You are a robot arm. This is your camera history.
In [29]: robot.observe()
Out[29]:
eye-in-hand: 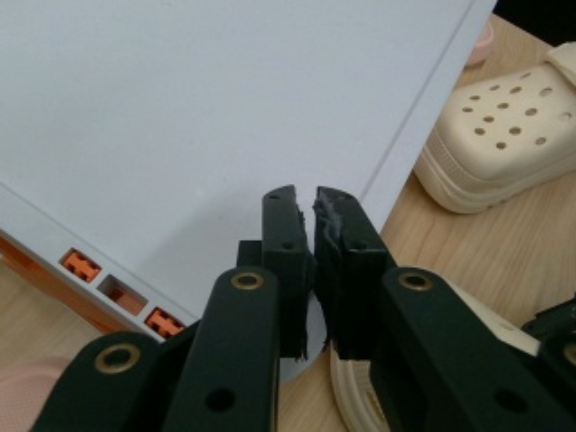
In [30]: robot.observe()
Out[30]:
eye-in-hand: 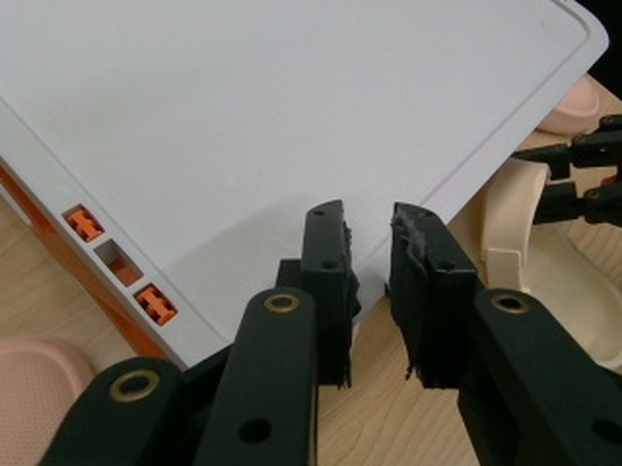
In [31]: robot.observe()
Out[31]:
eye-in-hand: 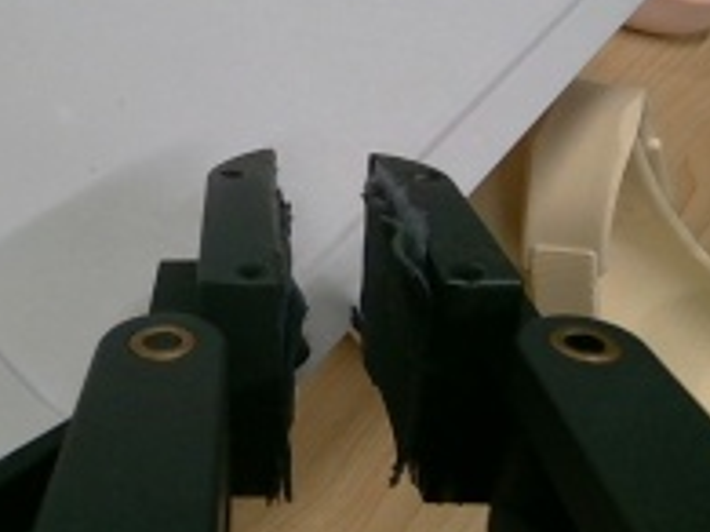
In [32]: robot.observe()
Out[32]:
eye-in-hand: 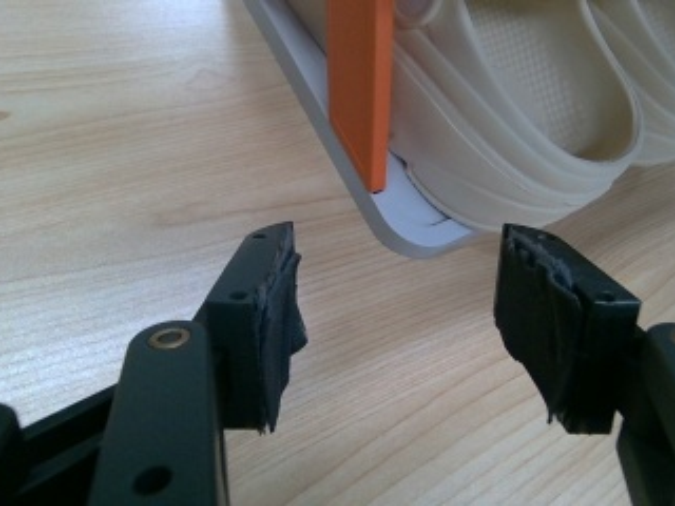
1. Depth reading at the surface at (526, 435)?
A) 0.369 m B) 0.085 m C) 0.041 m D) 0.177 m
D)
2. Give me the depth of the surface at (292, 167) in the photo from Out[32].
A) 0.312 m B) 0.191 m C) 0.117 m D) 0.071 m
B)
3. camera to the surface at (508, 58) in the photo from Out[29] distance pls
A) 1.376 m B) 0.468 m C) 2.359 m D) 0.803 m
B)
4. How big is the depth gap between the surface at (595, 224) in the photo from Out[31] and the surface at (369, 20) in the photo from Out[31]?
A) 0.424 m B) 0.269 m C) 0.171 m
C)
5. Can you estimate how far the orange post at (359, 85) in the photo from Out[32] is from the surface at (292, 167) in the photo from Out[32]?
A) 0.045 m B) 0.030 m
A)
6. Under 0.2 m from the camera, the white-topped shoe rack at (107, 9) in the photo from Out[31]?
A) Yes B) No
A)
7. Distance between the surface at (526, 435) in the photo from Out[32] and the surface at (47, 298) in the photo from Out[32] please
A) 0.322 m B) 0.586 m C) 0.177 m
C)
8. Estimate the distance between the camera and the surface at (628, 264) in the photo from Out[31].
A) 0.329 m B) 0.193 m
A)
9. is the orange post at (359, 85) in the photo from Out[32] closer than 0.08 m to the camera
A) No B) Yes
A)
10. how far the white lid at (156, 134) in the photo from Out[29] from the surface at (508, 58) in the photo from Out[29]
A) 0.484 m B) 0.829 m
A)
